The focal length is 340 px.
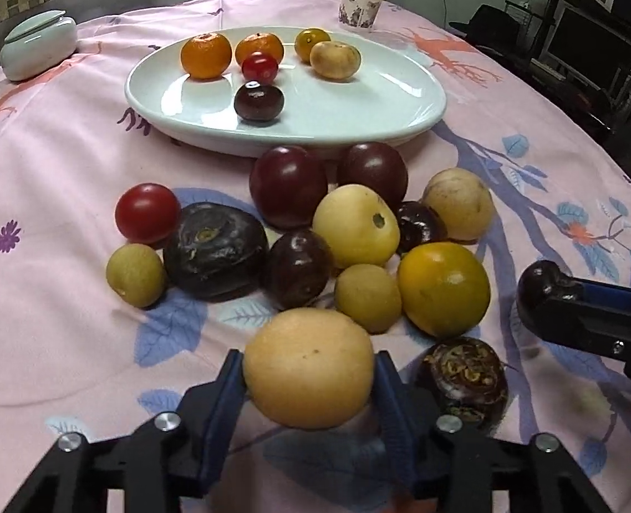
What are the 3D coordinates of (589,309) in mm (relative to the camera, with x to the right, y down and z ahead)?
(104, 19, 97)

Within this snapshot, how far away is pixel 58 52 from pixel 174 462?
1.878 ft

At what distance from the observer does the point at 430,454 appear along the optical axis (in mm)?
69

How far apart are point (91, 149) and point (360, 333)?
22.9cm

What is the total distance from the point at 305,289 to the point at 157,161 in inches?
5.73

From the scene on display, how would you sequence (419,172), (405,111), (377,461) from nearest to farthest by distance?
(377,461) < (419,172) < (405,111)

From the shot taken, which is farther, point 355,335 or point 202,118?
point 202,118

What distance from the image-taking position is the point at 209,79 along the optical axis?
10.58 inches

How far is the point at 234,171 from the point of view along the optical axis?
0.199 meters

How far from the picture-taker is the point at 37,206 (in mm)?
166

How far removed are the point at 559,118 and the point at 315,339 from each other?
0.450 m

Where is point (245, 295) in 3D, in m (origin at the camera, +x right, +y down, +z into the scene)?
(-0.030, 0.017, 0.143)

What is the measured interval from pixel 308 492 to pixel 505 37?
1435mm

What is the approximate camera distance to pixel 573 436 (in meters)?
0.105

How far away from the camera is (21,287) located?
0.427 feet

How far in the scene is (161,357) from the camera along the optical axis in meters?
0.121

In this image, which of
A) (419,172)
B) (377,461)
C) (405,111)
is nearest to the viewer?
(377,461)

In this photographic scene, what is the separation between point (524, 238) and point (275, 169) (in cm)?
16.1

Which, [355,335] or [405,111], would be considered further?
[405,111]

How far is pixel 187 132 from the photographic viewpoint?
171 millimetres

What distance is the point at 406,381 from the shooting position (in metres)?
0.126

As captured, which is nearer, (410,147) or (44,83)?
(410,147)

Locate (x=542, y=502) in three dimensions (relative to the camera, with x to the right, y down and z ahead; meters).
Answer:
(0.047, 0.049, 0.044)
